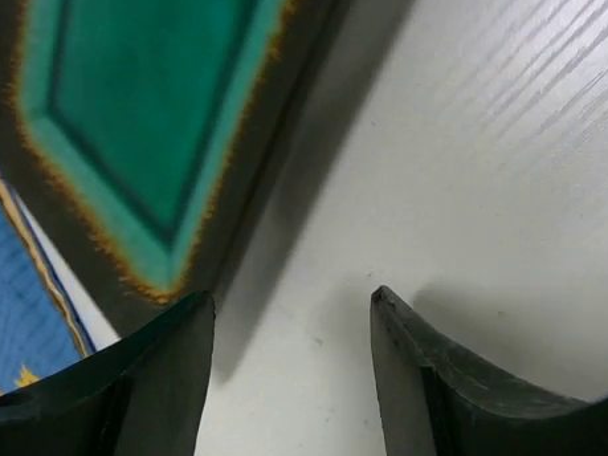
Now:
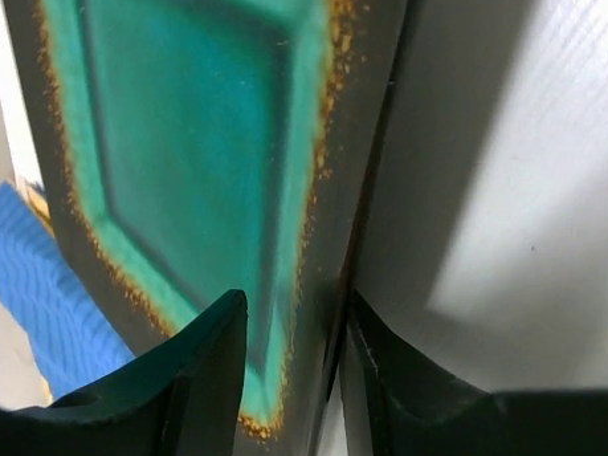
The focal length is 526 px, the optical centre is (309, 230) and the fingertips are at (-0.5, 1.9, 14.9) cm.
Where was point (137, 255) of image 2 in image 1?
[68, 148]
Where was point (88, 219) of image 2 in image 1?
[22, 111]
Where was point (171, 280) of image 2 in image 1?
[100, 171]
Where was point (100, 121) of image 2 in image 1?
[65, 21]
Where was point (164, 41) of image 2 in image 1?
out of view
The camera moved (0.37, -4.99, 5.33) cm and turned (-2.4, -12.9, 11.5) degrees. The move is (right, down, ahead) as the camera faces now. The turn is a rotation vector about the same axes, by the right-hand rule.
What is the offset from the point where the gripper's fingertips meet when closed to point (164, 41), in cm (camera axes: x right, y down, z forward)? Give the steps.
Same point in image 1: out of view, so can't triangulate
Depth ≈ 14.8 cm
Right of the camera = (x − centre x) × depth / focal length = (164 − 309) × 14.8 / 526 = -4.1 cm
Down from the camera = (y − centre y) × depth / focal length = (41 − 230) × 14.8 / 526 = -5.3 cm
Offset = (right, down, depth) − fingertips = (-4.1, -5.3, 14.8) − (-0.5, 1.9, 14.9) = (-3.6, -7.2, -0.1) cm
Between the fingers? no
